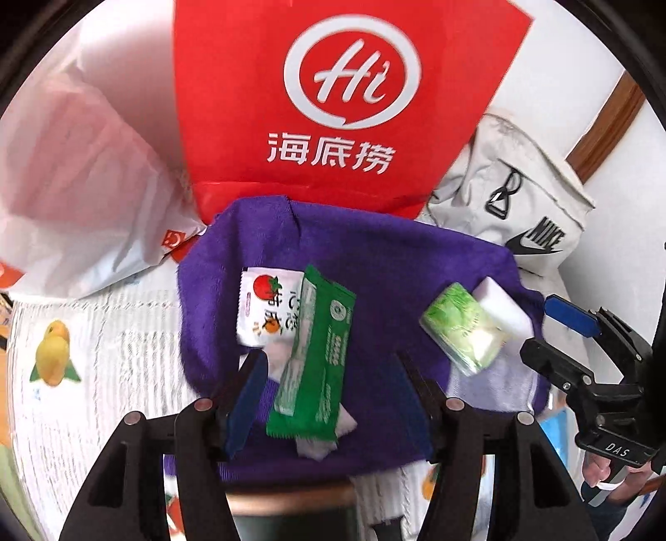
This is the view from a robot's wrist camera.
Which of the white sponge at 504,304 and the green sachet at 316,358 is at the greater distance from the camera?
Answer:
white sponge
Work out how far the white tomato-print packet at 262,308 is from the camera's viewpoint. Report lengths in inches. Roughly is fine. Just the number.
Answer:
7
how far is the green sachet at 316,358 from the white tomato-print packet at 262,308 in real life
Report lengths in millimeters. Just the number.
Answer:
55
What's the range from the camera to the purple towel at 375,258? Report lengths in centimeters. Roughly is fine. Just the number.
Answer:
24
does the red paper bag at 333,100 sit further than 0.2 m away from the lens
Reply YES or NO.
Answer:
NO.
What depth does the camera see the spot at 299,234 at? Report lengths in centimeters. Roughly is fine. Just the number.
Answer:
23
